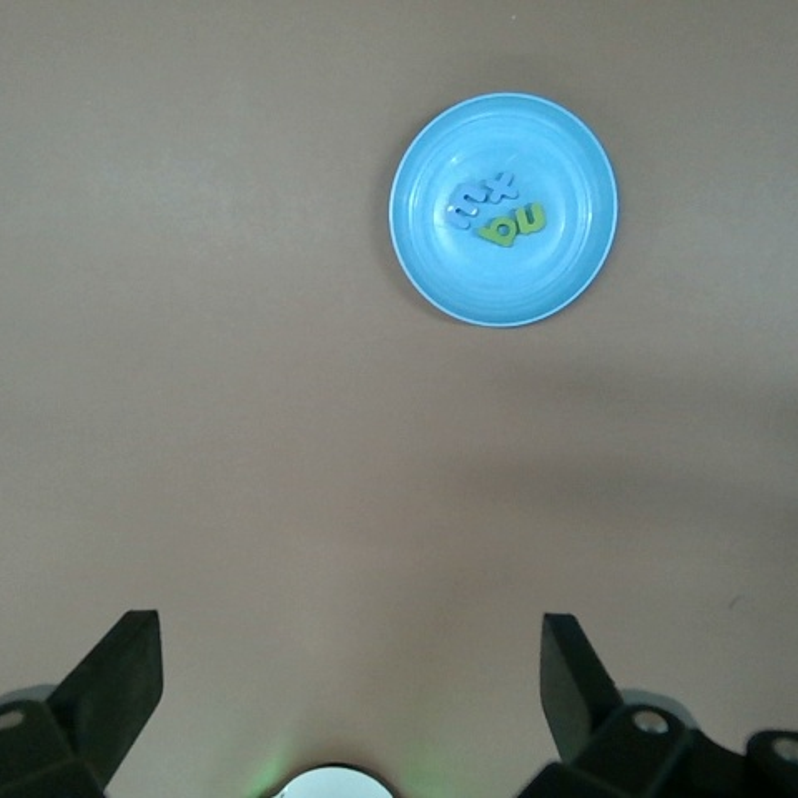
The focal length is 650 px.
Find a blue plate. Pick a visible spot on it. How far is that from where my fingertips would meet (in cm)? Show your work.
Where the fingertips would meet: pixel (350, 649), depth ≈ 16.4 cm
Blue plate: pixel (506, 192), depth ≈ 58.1 cm
Forward = object depth - fingertip depth = 58.1 - 16.4 = 41.7 cm
Right of the fingertips ≈ 11.4 cm
Down from the fingertips ≈ -25.6 cm
Distance = sqrt(forward^2 + right^2 + down^2) = sqrt(41.7^2 + 11.4^2 + (-25.6)^2) = 50.2 cm
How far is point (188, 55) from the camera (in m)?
0.578
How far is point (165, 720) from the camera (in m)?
0.709
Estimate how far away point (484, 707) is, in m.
0.690
